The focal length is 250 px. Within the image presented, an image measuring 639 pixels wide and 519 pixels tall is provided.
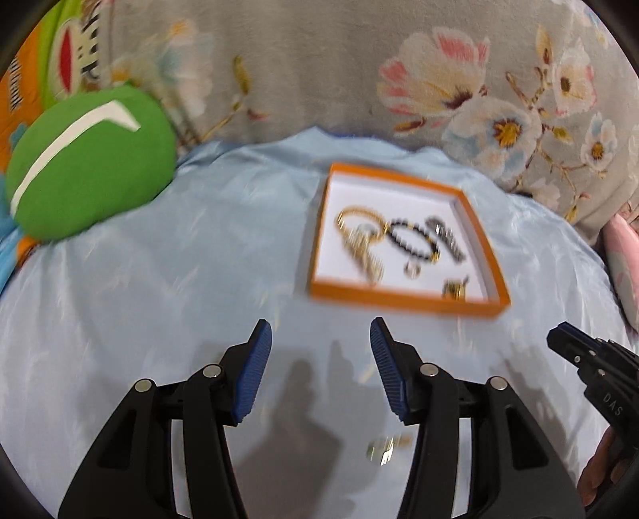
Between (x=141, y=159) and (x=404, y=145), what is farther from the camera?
(x=404, y=145)

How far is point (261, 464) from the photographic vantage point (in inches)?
4.26

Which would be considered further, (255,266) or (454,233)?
(454,233)

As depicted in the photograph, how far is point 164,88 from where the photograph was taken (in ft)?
0.98

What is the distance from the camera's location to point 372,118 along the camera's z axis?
1.175ft

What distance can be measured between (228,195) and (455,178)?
1.148ft

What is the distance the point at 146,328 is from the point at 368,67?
43.1cm

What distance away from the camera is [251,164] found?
0.36 meters

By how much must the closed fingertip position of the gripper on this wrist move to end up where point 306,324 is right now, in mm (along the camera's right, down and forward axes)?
(-11, 18, 63)

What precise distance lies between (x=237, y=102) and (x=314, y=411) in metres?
0.44

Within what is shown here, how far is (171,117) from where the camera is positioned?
34.8cm

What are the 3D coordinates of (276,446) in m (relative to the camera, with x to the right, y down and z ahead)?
(-0.027, 0.117, 0.120)

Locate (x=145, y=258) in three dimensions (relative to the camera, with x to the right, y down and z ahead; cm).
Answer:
(-18.5, -0.1, 21.5)

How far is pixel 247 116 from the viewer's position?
36.1cm

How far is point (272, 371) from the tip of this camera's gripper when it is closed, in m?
0.06

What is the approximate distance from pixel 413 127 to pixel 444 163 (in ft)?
0.27

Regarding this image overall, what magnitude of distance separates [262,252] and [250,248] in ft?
0.05

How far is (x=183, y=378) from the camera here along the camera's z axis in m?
0.14

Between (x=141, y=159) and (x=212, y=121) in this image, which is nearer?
(x=141, y=159)

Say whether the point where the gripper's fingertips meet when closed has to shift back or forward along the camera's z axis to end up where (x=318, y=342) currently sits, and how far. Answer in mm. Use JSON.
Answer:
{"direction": "forward", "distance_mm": 52}

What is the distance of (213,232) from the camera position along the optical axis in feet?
0.83

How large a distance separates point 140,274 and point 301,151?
0.927 feet

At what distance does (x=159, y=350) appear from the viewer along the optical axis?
0.15 metres

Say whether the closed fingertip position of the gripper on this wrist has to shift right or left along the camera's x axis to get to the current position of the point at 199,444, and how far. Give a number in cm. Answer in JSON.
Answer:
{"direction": "left", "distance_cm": 3.0}

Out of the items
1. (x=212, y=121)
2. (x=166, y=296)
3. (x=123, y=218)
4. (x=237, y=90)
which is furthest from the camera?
(x=212, y=121)

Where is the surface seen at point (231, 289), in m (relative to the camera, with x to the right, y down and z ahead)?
(-0.078, 0.027, 0.208)

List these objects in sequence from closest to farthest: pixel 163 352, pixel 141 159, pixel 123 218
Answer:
pixel 163 352 → pixel 123 218 → pixel 141 159
